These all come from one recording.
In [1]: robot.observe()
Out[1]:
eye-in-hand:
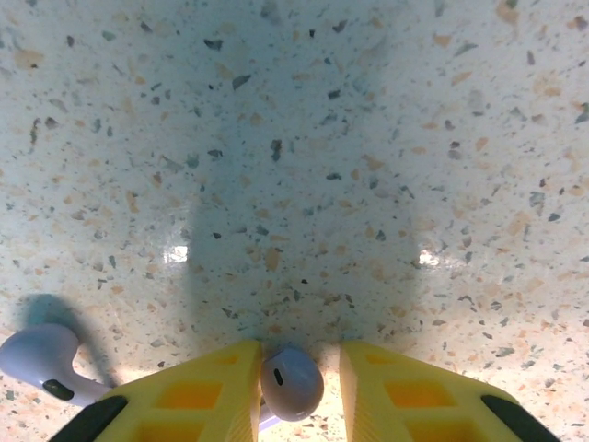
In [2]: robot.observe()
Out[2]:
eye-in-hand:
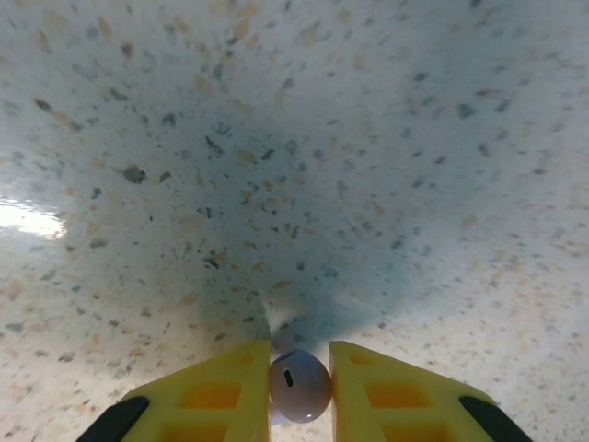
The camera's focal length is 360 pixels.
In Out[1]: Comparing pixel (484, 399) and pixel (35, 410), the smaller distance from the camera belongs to pixel (484, 399).
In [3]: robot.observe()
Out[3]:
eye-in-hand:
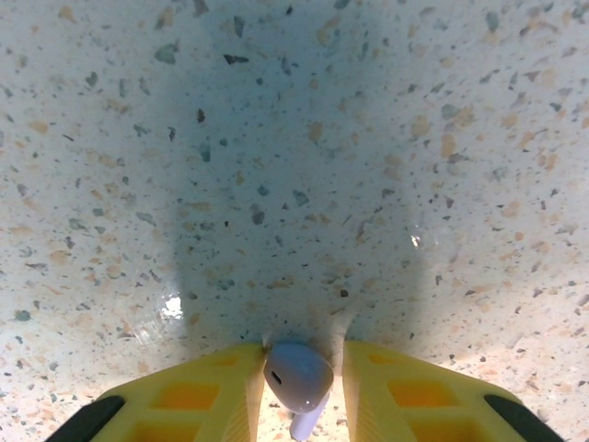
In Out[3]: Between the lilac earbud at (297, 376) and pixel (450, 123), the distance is 0.064 m.
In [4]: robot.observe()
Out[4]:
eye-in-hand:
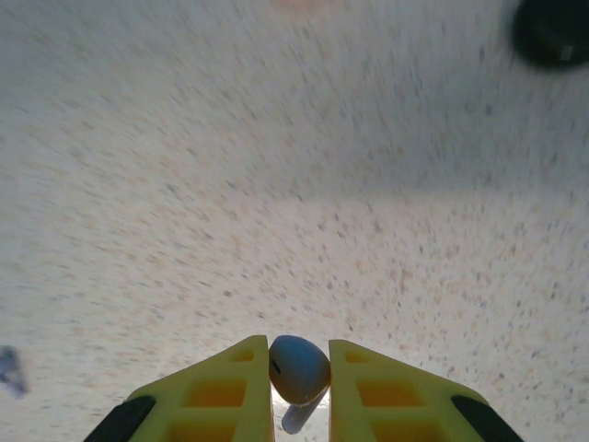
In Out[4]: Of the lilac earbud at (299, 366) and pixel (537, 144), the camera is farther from pixel (537, 144).
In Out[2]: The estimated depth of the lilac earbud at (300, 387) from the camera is 0.083 m.
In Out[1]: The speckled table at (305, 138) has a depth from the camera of 0.070 m.
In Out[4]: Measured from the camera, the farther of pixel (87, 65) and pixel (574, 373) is pixel (87, 65).
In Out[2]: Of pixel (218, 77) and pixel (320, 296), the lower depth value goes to pixel (218, 77).
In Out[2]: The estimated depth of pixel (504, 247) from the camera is 0.104 m.
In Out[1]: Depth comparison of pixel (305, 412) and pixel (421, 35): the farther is pixel (305, 412).
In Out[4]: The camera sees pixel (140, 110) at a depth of 0.230 m.
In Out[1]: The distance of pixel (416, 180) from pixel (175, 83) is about 0.051 m.
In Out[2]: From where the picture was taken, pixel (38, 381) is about 0.080 m away.
